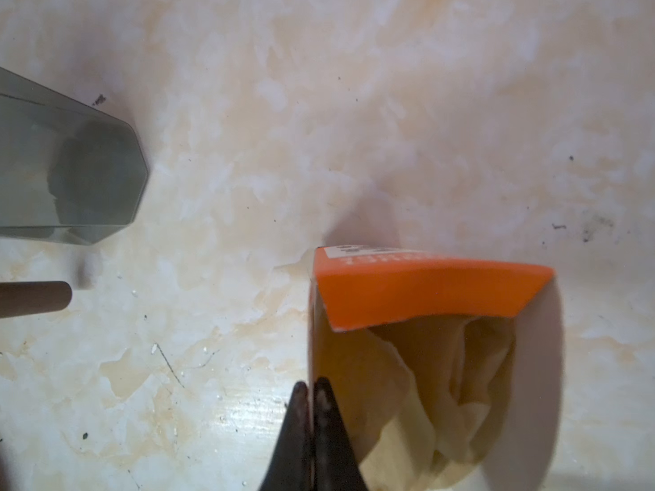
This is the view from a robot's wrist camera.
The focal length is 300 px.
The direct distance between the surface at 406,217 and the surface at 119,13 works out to ten inches.
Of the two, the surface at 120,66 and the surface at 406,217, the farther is the surface at 120,66.
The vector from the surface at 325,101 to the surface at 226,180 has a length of three inches.
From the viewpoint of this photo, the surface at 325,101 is seven inches away.
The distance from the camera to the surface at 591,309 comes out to seven inches.
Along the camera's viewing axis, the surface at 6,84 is five inches out.
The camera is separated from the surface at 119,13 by eight inches.
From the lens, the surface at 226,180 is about eight inches away.
